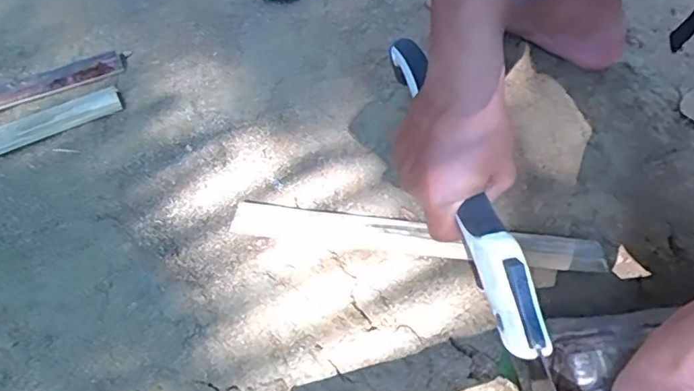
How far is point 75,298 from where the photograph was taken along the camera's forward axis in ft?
1.501

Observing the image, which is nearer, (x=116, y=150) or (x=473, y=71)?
(x=473, y=71)

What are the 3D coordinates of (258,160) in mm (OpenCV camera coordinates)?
(-99, -39, 575)

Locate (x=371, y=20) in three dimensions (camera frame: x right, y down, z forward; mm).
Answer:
(34, -238, 701)

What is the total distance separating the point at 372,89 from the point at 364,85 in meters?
0.014

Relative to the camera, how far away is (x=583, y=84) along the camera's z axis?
25.95 inches

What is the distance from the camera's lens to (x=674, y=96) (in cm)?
68.0

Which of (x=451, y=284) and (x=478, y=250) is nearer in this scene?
(x=478, y=250)

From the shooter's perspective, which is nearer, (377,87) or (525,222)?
(525,222)

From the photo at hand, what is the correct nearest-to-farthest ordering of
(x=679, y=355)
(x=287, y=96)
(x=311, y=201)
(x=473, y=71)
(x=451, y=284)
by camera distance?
(x=679, y=355) → (x=473, y=71) → (x=451, y=284) → (x=311, y=201) → (x=287, y=96)

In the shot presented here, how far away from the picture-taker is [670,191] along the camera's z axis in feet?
1.971

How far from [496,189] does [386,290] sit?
149 millimetres

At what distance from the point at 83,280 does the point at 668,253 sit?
1.865 feet

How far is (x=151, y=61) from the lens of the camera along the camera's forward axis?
2.118 ft

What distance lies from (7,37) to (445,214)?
0.658 meters

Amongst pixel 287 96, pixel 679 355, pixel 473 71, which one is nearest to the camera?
pixel 679 355

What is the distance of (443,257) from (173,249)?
261mm

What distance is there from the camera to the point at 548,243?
0.520 meters

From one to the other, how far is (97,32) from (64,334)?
427 mm

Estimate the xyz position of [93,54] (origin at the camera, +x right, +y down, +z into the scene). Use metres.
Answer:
(-0.324, -0.180, 0.637)

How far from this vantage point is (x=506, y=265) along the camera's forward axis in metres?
0.338

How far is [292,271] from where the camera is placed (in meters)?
0.500

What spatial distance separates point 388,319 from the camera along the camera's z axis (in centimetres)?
47.6
